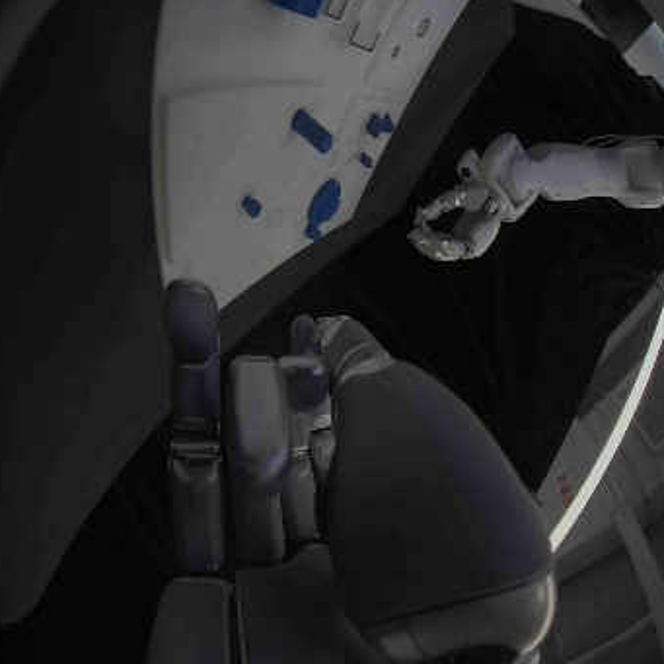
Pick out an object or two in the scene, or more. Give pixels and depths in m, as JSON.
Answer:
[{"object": "task board", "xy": [240, 113], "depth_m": 0.157}]

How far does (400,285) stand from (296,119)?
2.420ft

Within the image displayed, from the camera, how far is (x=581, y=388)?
0.840m

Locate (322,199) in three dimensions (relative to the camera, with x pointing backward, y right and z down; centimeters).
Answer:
(-34.5, -1.5, -14.3)

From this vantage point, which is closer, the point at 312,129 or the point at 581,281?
the point at 312,129

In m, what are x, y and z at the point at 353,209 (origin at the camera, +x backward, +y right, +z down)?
(-0.510, 0.039, -0.196)

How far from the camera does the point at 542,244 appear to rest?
0.816 m

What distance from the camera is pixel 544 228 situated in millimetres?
805

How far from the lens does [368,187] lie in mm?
514

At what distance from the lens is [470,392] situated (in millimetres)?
887

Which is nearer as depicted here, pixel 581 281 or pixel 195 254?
pixel 195 254

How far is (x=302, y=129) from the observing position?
0.204 meters

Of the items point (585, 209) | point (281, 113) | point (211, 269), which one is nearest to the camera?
point (281, 113)

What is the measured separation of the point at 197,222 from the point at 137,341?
11.3cm

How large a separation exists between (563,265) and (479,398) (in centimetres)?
58.6

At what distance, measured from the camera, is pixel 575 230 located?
786mm

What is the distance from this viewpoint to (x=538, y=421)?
864mm
